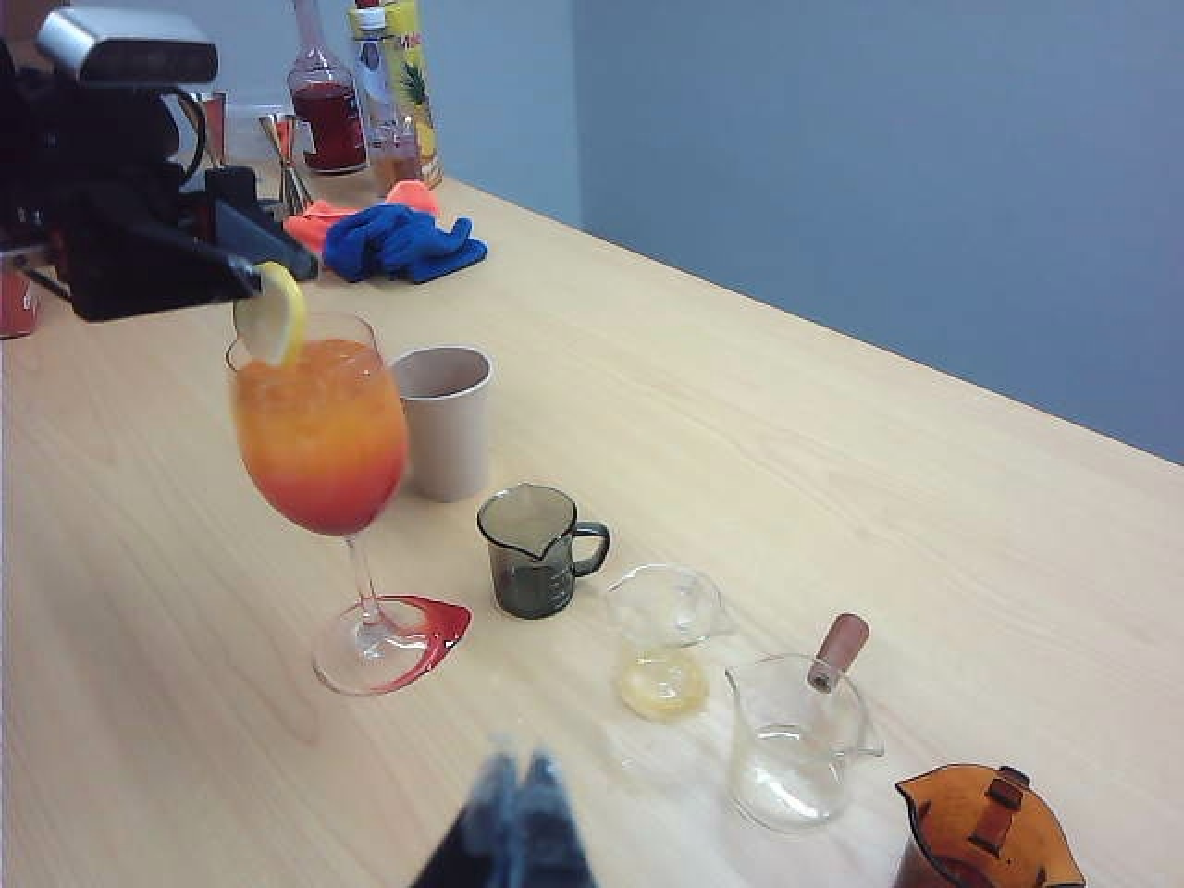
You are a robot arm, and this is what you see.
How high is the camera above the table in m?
Around 0.380 metres.
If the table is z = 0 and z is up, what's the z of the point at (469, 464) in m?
Around 0.028 metres.
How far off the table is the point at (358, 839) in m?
Around 0.000 metres.
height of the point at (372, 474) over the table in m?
Around 0.144 metres.
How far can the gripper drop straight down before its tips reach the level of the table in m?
Around 0.296 metres.
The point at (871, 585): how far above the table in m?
Around 0.000 metres.
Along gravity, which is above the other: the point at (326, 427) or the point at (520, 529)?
The point at (326, 427).
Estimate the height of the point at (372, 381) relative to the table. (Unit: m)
Around 0.181 metres.
